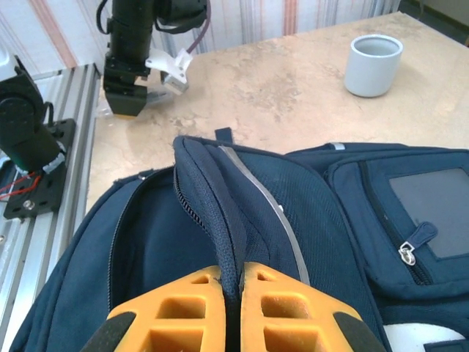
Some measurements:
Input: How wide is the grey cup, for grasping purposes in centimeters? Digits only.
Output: 7.3
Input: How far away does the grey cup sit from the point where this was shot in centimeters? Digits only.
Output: 44.9
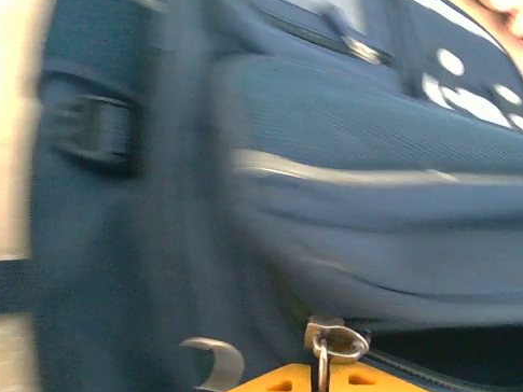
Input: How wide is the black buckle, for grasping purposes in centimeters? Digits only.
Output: 4.1
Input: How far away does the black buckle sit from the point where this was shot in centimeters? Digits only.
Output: 20.8
